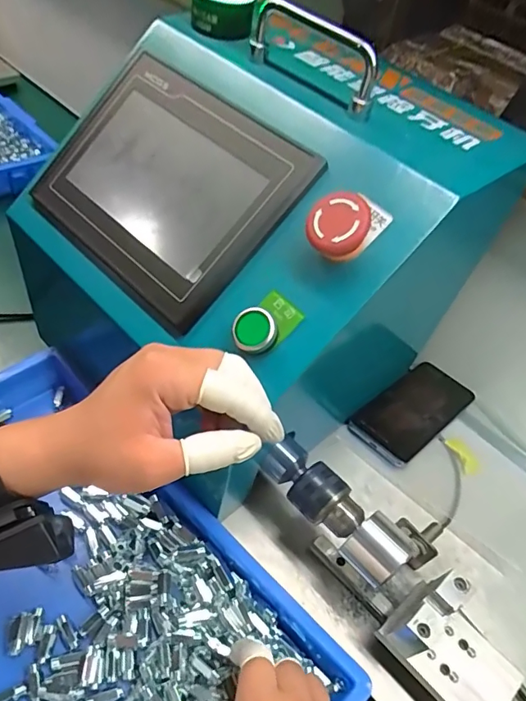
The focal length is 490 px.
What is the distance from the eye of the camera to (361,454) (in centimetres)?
48.5

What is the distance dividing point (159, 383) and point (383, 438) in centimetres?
30.5

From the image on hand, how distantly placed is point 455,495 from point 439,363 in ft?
0.545

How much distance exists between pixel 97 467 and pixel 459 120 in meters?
0.355

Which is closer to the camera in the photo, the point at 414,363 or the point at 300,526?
the point at 300,526

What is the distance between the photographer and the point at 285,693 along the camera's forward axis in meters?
0.268

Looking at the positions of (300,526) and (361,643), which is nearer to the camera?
(361,643)

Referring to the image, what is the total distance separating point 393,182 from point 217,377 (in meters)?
0.173

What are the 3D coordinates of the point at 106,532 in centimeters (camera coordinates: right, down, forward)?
(-13.8, 16.2, 40.0)

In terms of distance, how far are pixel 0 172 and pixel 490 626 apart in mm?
809

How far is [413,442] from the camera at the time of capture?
50.1cm

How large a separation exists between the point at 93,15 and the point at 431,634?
46.18 inches

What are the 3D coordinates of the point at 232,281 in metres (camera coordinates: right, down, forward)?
(-0.022, -0.045, 0.348)

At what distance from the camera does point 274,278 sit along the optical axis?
0.342 meters

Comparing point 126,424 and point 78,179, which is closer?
point 126,424

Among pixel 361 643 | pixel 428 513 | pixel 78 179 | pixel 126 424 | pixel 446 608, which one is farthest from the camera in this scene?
pixel 428 513

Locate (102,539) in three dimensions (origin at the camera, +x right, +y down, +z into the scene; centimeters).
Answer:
(-14.1, 16.6, 39.6)

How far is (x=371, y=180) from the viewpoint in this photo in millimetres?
343

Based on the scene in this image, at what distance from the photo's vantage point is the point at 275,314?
0.332m

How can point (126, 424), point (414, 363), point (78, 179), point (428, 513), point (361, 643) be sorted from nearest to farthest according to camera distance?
point (126, 424) < point (361, 643) < point (78, 179) < point (428, 513) < point (414, 363)

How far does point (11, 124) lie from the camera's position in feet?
2.673

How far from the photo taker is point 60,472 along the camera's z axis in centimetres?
26.6

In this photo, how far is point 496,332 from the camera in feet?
1.815
